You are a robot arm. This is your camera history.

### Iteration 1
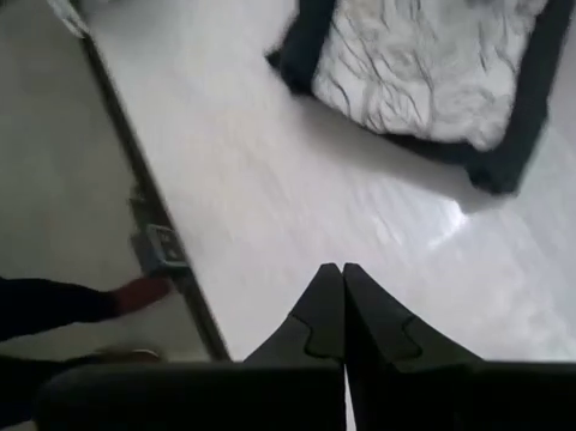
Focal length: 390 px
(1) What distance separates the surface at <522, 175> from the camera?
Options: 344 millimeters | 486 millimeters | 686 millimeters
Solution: 344 millimeters
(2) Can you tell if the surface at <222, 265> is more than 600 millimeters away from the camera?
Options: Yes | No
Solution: No
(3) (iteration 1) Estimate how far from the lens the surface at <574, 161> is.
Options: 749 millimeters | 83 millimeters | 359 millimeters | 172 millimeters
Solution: 359 millimeters

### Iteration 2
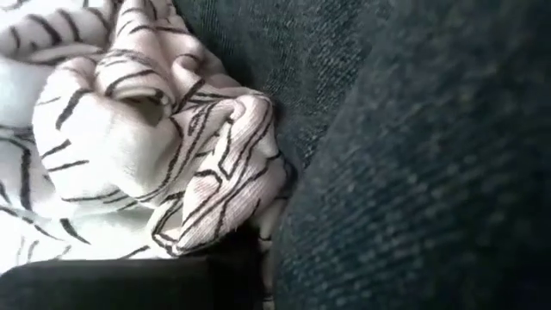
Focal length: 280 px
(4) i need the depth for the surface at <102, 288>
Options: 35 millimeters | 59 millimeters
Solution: 35 millimeters
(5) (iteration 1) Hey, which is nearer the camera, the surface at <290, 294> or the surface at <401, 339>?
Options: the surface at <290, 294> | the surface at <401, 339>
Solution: the surface at <401, 339>
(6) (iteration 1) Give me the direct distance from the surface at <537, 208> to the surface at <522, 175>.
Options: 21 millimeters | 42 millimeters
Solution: 42 millimeters
